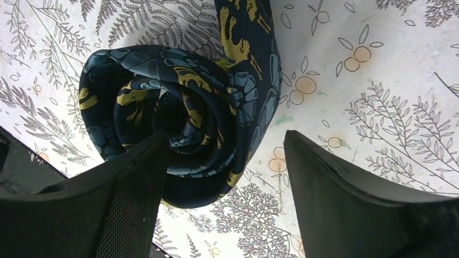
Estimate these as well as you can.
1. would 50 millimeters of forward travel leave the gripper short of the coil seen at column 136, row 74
No.
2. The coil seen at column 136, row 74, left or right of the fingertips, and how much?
Left: 5 centimeters.
